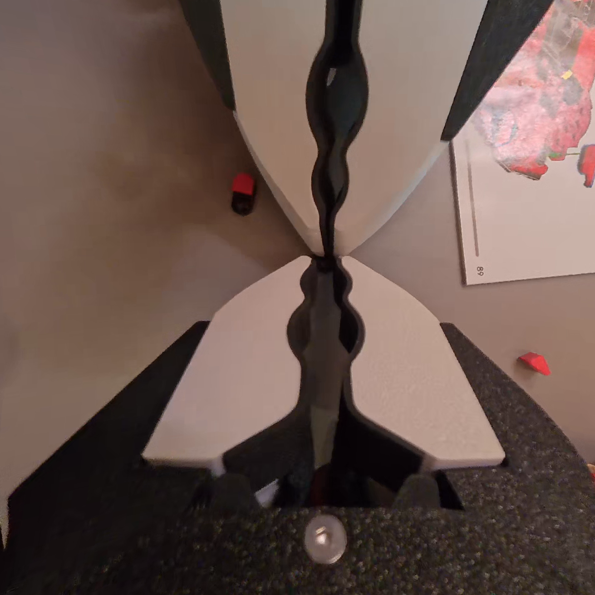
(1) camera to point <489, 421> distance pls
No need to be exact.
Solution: Maybe 7 centimetres.
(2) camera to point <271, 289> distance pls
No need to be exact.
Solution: Maybe 11 centimetres.
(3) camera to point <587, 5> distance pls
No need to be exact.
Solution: Maybe 13 centimetres.
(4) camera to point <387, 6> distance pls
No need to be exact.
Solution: Maybe 8 centimetres.
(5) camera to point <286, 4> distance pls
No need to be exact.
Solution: Maybe 8 centimetres.
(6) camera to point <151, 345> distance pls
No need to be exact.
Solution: Maybe 16 centimetres.
